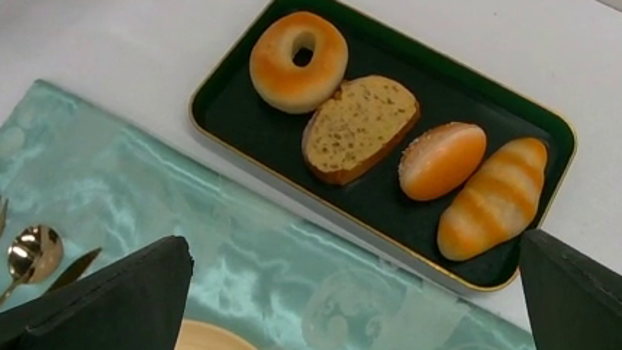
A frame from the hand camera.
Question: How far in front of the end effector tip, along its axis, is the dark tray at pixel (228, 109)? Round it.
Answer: Approx. 29 centimeters.

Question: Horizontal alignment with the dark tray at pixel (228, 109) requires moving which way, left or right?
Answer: Going by the photo, left.

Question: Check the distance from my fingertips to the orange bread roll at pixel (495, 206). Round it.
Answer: About 32 centimeters from the orange bread roll at pixel (495, 206).

